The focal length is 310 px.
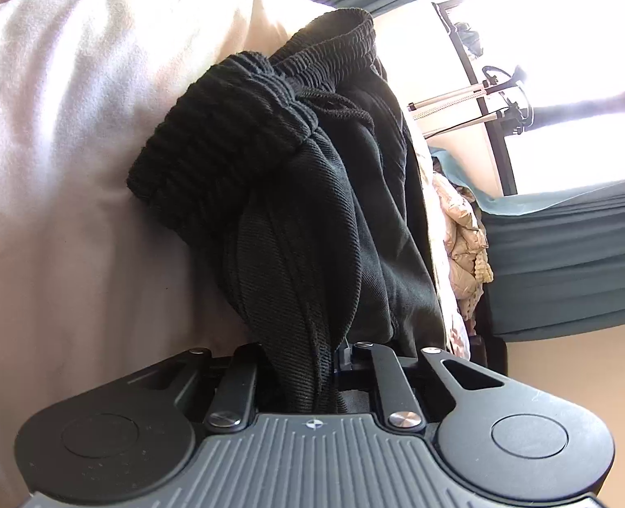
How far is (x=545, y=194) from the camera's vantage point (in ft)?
4.400

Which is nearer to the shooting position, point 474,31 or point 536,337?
point 474,31

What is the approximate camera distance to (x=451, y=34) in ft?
4.091

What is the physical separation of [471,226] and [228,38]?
4.530 feet

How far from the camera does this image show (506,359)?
1.778 metres

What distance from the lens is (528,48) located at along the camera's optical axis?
1144 millimetres

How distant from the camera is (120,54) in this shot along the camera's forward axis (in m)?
0.094

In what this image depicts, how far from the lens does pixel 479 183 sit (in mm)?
1594

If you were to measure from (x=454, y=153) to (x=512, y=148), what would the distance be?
430 millimetres

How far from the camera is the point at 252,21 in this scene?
0.589ft

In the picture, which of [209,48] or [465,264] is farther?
[465,264]

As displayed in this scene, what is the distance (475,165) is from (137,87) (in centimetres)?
182.3

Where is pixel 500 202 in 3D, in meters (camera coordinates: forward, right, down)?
(1.485, 1.059, -0.294)

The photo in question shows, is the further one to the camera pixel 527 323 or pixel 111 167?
pixel 527 323

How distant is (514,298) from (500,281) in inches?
8.07

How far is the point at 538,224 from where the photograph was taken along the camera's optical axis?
1449mm

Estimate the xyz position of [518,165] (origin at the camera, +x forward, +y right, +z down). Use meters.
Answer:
(1.541, 1.279, -0.557)
